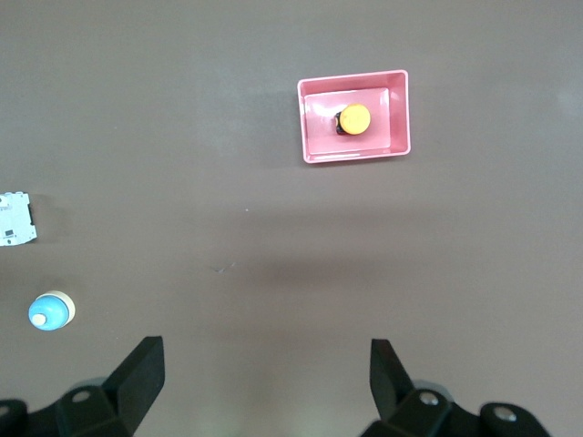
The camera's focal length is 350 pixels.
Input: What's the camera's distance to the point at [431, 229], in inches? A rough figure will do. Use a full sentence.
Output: The z-distance from the camera to the point at [431, 229] is 22 inches.
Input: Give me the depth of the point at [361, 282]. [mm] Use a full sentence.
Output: The point at [361, 282] appears at a camera distance of 584 millimeters.
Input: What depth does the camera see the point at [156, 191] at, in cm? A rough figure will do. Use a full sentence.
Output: The camera is separated from the point at [156, 191] by 56 centimeters.
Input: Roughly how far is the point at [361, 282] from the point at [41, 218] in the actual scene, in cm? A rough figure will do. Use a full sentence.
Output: Taking depth into account, the point at [361, 282] and the point at [41, 218] are 54 centimeters apart.
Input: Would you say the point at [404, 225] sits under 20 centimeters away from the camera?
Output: no
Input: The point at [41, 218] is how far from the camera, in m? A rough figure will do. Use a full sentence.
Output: The distance between the lens and the point at [41, 218] is 0.57 meters.
